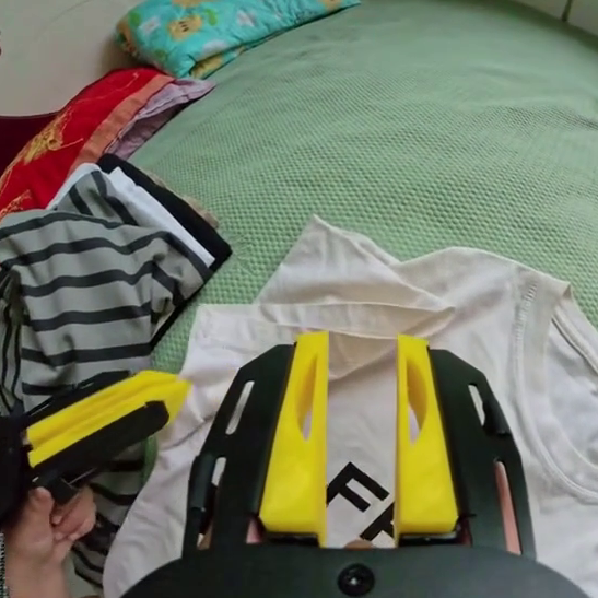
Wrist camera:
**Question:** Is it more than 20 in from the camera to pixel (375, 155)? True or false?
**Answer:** False

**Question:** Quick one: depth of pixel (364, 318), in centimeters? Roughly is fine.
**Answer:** ~21 cm

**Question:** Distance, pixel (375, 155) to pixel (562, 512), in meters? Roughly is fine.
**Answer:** ~0.35 m

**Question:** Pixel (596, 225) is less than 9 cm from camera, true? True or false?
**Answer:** False

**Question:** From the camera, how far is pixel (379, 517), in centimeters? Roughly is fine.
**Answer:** ~16 cm

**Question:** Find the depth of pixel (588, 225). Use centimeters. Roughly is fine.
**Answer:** ~20 cm

